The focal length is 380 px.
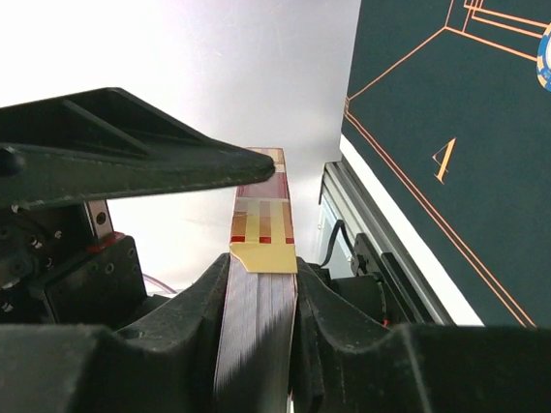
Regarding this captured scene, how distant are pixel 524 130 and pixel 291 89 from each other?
401 mm

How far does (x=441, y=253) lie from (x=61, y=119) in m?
0.336

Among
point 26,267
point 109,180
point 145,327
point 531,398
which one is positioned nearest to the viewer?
point 531,398

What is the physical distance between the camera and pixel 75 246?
0.573ft

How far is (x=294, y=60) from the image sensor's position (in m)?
0.584

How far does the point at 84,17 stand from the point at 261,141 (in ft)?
1.026

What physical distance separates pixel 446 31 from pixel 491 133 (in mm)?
110

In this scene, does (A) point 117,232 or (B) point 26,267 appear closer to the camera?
(B) point 26,267

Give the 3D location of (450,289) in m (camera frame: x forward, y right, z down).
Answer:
(0.352, 0.162, 0.077)

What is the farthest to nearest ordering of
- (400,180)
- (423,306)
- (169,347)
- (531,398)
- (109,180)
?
1. (400,180)
2. (423,306)
3. (109,180)
4. (169,347)
5. (531,398)

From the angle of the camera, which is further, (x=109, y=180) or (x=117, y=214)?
(x=117, y=214)

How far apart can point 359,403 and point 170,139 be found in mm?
122

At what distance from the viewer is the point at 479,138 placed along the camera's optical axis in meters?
0.304

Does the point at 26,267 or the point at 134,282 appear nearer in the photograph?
the point at 26,267

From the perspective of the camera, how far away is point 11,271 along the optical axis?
137 mm

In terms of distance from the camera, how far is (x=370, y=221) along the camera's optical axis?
535 millimetres

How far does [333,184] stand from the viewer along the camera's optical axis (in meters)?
0.670

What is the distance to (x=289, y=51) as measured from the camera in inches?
22.69

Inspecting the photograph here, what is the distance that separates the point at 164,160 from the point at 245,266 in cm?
4.8

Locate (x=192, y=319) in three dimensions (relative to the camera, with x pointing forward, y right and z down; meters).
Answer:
(0.082, -0.018, 0.025)

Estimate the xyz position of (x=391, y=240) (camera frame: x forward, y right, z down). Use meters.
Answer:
(0.474, 0.144, 0.042)

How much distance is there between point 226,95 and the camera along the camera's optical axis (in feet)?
1.979

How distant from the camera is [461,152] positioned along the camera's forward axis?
1.070 feet
